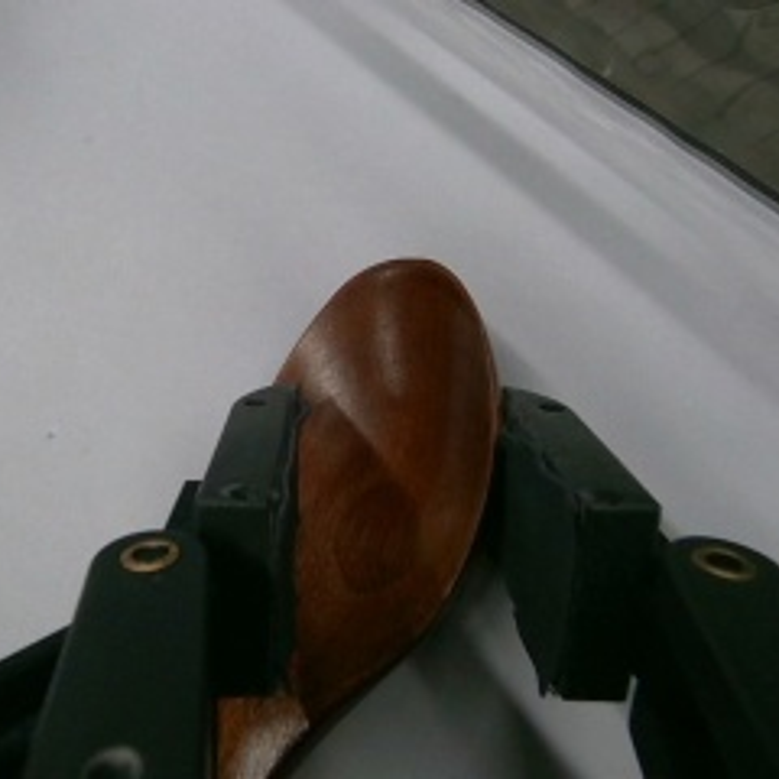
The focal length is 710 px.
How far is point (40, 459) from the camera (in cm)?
12.5
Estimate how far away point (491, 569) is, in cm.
9.4
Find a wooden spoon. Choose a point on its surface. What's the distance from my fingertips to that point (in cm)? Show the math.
Where the fingertips would meet: pixel (379, 430), depth ≈ 11.2 cm
Wooden spoon: pixel (387, 368), depth ≈ 9.0 cm
Forward = object depth − fingertip depth = 9.0 − 11.2 = -2.2 cm
Right of the fingertips ≈ -0.1 cm
Down from the fingertips ≈ -0.9 cm
Total distance = √(forward² + right² + down²) = √((-2.2)² + (-0.1)² + (-0.9)²) = 2.4 cm
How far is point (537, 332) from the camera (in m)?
0.123
